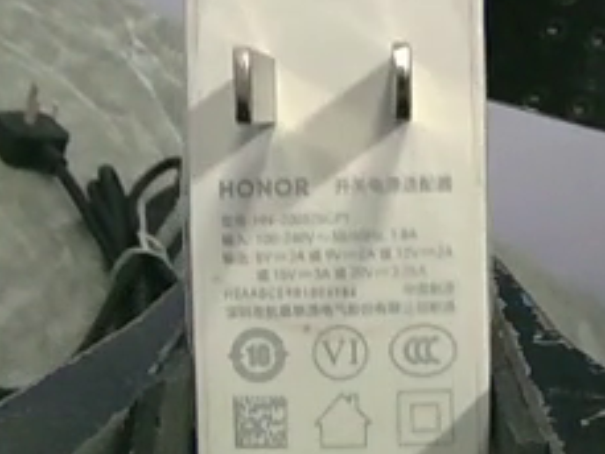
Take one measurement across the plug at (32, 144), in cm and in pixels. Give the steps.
Real size ≈ 4.4 cm
Endpoints: (6, 109), (53, 172)
Size in pixels = √((53 − 6)² + (172 − 109)²) = 79 px
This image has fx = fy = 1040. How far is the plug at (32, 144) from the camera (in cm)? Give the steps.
Depth = focal length × real size ÷ size in pixels = 1040 × 4.4 ÷ 79 = 57.9 cm
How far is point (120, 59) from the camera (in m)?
0.720
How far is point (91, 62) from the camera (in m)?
0.698
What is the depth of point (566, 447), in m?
0.080
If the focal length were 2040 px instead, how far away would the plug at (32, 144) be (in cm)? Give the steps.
Depth = focal length × real size ÷ size in pixels = 2040 × 4.4 ÷ 79 = 113.6 cm
